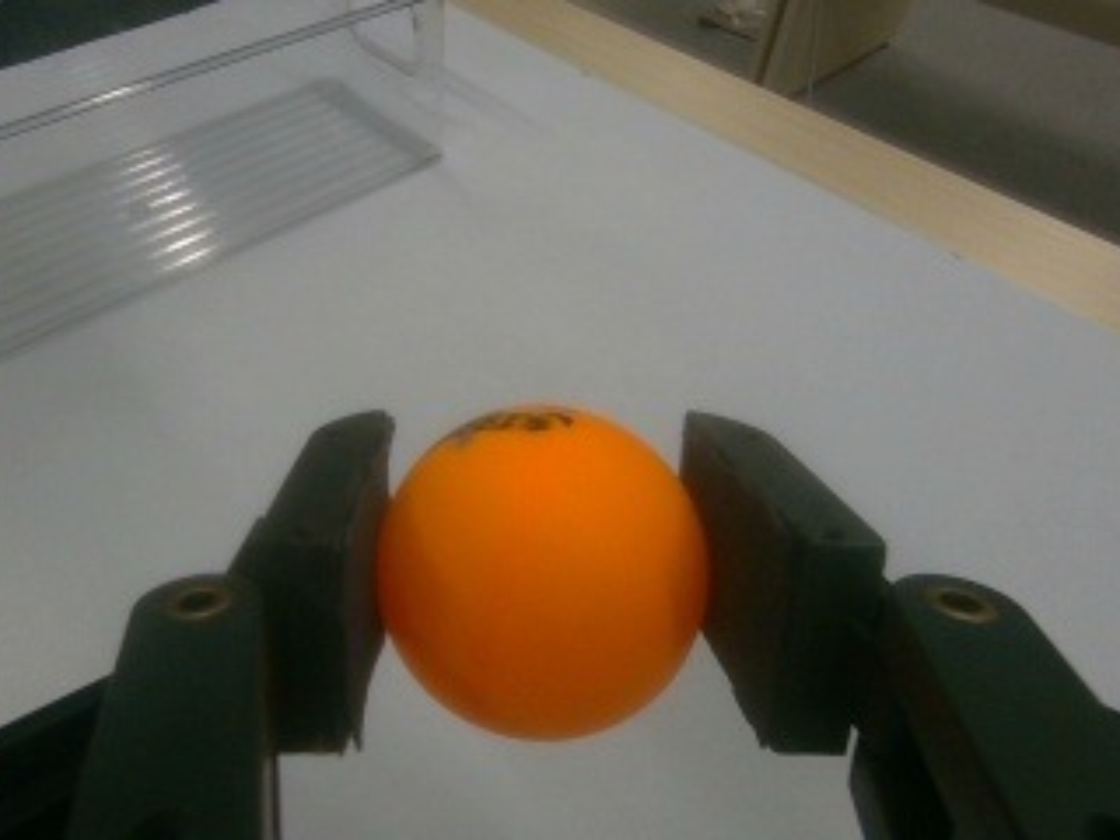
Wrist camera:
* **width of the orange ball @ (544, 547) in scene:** 3.5 cm.
